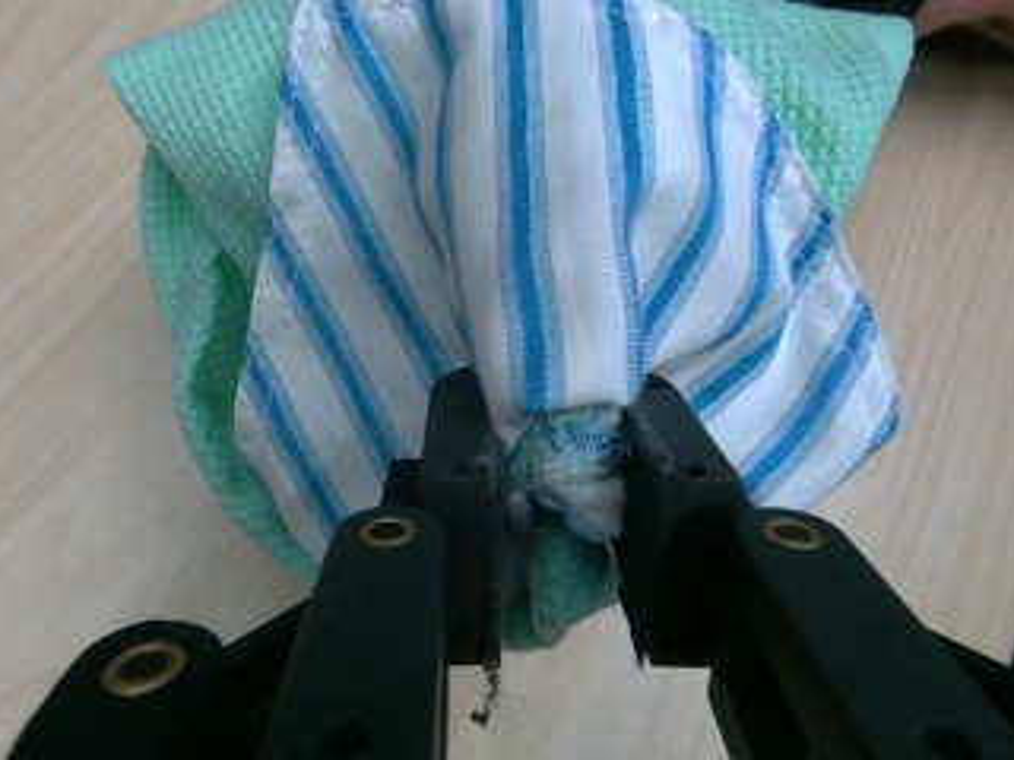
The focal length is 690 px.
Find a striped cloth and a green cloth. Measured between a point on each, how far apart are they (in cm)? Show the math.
Striped cloth: pixel (549, 220), depth: about 8.3 cm
Green cloth: pixel (194, 80), depth: about 9.9 cm
Offset in the image plane: about 5.6 cm
Depth offset = 9.9 - 8.3 = 1.6 cm
Distance = sqrt(offset in the image plane^2 + depth offset^2) = sqrt(5.6^2 + 1.6^2) = 5.8 cm
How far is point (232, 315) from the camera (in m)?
0.127
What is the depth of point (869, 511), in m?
0.203
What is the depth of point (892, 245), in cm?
24.2
